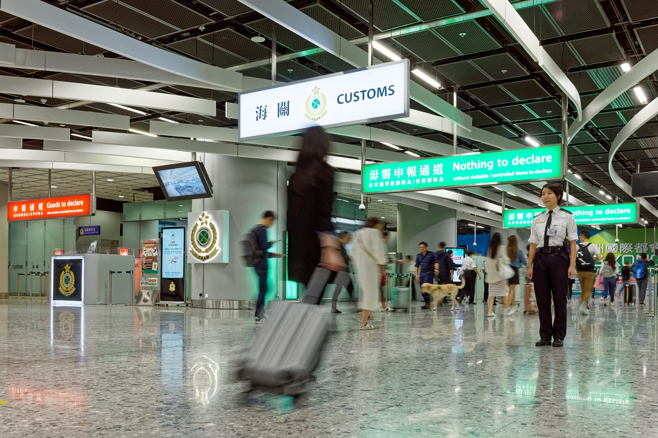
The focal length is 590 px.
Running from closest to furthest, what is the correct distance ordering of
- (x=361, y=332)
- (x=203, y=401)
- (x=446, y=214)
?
(x=203, y=401) < (x=361, y=332) < (x=446, y=214)

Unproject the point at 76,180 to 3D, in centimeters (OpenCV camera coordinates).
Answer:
(-977, -149, 2286)

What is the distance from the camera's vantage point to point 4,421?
269 cm

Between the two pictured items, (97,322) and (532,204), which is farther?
(532,204)

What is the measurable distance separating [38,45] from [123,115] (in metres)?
2.79

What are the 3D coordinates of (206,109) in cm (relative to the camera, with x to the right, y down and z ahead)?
(-226, -201, 1089)

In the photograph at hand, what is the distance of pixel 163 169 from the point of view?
1438 centimetres

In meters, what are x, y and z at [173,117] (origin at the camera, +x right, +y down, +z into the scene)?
(-3.65, -2.38, 13.80)

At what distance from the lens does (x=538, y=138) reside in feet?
54.7

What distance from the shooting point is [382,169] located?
36.9ft

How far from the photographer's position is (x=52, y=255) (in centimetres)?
1806

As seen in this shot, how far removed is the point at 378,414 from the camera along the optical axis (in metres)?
2.86

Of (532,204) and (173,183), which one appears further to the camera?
(532,204)

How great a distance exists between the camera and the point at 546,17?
29.8 ft

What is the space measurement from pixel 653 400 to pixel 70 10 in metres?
8.61

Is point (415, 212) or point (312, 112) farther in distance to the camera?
point (415, 212)

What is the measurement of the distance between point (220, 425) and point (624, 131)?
43.3 ft

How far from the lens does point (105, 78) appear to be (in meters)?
11.2

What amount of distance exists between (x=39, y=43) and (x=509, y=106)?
968 cm

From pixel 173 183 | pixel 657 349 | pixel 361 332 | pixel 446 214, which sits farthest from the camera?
pixel 446 214

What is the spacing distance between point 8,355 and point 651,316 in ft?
36.0

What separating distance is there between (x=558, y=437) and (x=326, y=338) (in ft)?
3.99

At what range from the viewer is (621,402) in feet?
10.3
